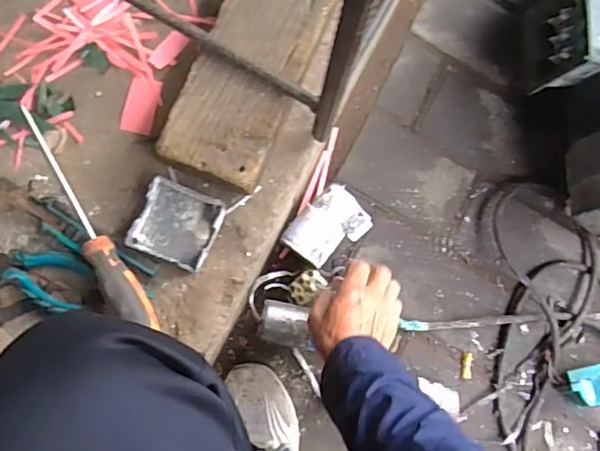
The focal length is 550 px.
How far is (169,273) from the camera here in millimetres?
568

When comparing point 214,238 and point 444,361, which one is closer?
point 214,238

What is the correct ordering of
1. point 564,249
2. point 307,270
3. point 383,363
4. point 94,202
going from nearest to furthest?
point 383,363 → point 94,202 → point 307,270 → point 564,249

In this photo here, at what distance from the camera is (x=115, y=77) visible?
581mm

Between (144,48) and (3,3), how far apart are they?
0.151 metres

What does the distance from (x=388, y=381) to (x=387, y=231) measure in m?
0.324

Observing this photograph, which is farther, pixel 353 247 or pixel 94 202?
pixel 353 247

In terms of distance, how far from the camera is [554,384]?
2.479 feet

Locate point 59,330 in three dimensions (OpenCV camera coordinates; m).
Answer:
(-0.129, 0.057, 0.302)

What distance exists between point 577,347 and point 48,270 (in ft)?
2.289

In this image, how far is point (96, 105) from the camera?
57.8 cm

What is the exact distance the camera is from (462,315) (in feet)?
2.521

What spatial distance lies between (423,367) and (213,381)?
485 millimetres

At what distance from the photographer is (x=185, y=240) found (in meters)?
0.565

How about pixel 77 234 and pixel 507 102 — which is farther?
pixel 507 102

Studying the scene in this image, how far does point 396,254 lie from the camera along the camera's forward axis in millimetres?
775

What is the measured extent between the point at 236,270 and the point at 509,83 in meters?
0.528

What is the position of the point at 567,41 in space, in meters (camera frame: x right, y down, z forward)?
(0.340, -0.232, 0.675)

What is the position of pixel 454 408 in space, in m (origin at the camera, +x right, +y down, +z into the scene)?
(0.200, 0.236, 0.695)

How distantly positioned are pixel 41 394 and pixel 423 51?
712mm

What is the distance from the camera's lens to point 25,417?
27.7 cm

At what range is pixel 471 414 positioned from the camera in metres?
0.757

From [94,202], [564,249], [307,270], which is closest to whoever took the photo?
[94,202]
